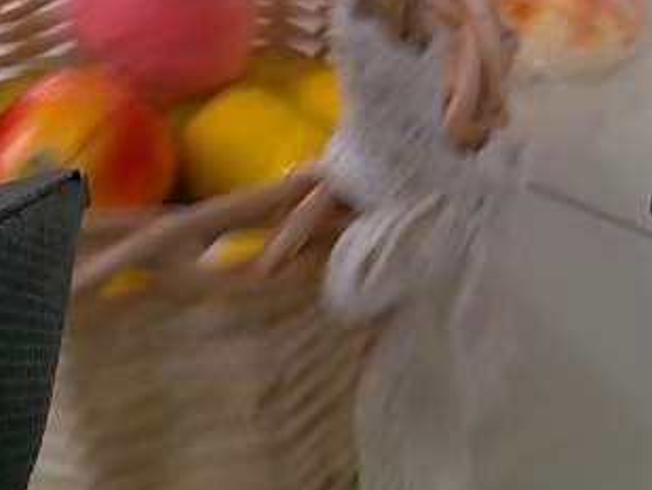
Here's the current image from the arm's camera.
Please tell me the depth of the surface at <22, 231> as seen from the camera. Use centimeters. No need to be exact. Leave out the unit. 8
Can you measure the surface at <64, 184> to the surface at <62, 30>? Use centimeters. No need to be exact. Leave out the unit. 22
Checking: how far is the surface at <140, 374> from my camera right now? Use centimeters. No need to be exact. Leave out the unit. 15
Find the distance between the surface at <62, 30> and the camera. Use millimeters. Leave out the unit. 290
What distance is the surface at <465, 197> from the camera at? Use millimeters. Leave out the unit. 144
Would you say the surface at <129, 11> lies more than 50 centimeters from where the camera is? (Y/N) N
